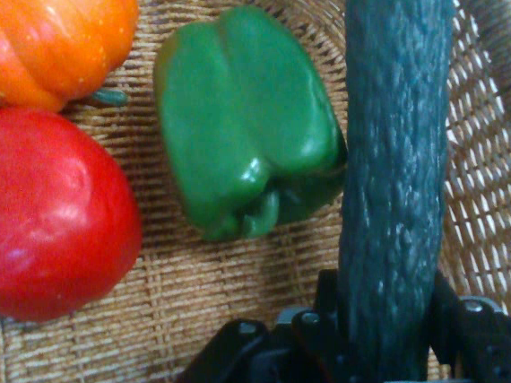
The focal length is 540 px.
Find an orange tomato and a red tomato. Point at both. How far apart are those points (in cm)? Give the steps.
Orange tomato: at (62, 41), depth ≈ 20.0 cm
Red tomato: at (57, 225), depth ≈ 17.8 cm
Offset in the image plane ≈ 6.7 cm
Depth offset = 20.0 - 17.8 = 2.2 cm
Straight-line distance = √(offset in the image plane² + depth offset²) = √(6.7² + 2.2²) = 7.1 cm
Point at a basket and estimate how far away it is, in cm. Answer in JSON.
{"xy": [214, 286], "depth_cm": 23.4}
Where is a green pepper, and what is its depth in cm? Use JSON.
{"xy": [245, 126], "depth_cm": 19.3}
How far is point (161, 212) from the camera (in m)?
0.240
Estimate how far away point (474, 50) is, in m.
0.222
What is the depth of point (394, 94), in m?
0.144
